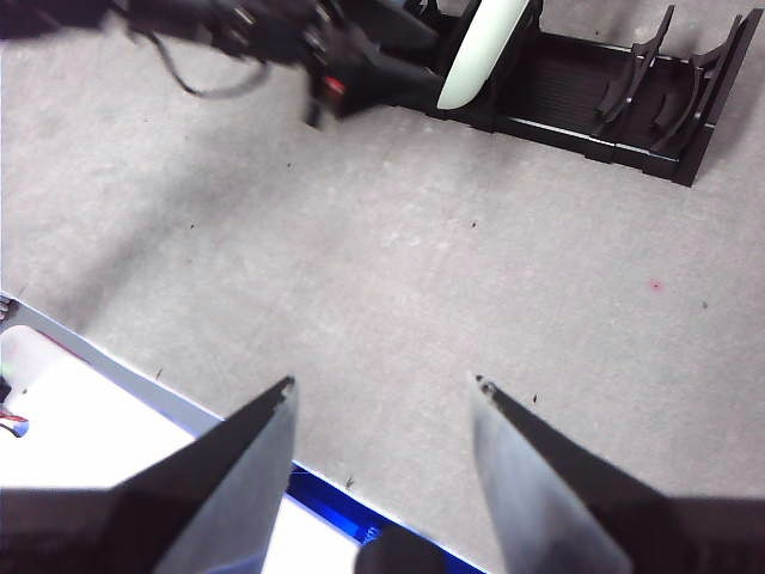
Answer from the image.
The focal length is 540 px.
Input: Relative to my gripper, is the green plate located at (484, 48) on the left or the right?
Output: right
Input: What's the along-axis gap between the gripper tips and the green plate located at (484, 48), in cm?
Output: 32.7
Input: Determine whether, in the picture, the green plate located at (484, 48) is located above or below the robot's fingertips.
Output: above
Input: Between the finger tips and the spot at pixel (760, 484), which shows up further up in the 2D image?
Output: the finger tips
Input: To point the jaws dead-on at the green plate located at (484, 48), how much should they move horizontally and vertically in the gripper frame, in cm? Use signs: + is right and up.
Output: (6.7, 9.1)
